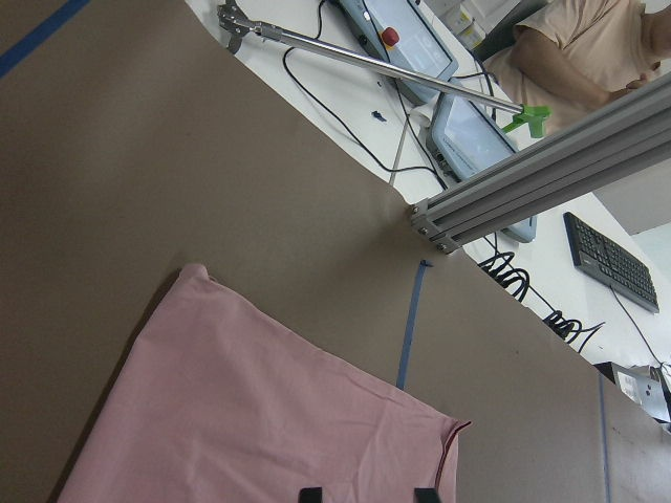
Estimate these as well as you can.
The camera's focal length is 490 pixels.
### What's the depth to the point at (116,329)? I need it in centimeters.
Approximately 31.2 centimeters.

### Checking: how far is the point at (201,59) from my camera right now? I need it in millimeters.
Approximately 438 millimeters.

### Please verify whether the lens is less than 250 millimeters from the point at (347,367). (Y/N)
N.

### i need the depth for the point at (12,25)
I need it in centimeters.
Approximately 33.4 centimeters.

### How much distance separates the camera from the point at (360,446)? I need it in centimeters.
Approximately 40.5 centimeters.

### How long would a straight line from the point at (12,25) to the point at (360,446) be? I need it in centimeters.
Approximately 40.7 centimeters.

